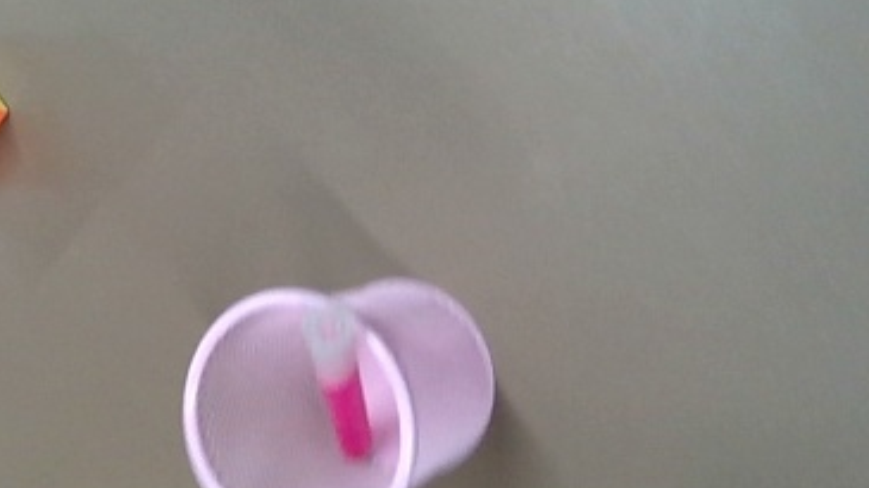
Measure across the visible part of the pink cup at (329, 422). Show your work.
True size ~ 12.1 cm
Edge pixels: (187, 434), (490, 409)
Size in the image = sqrt((490 - 187)**2 + (434 - 409)**2) = 304 px
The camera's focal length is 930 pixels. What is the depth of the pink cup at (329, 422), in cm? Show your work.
Depth = focal length * true size / size in the image = 930 * 12.1 / 304 = 37.0 cm
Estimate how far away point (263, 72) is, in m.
0.425
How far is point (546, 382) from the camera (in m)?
0.365
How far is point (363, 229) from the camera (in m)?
0.402
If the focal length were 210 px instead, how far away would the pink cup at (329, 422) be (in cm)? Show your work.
Depth = focal length * true size / size in the image = 210 * 12.1 / 304 = 8.4 cm
